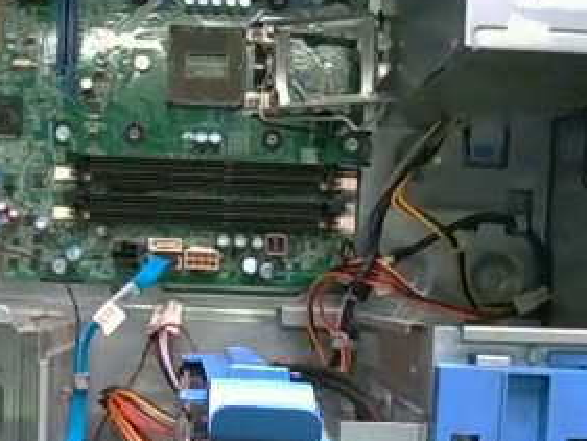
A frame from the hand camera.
Operator: What distance separates the motherboard @ column 147, row 49 from the camera? (in cm)
Robot: That's 45.3 cm.
Operator: Let me know the depth of the blue latch @ column 544, row 416. (in cm)
Robot: About 31.0 cm.
Operator: Depth to pixel column 479, row 408, please. (in cm)
Robot: Somewhere near 30.6 cm.
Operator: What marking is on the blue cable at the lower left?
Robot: It has a white label with dark printing wrapped around it.
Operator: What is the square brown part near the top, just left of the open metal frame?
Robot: It is a CPU socket.
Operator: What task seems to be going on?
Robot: Assembling or taking apart a desktop computer.
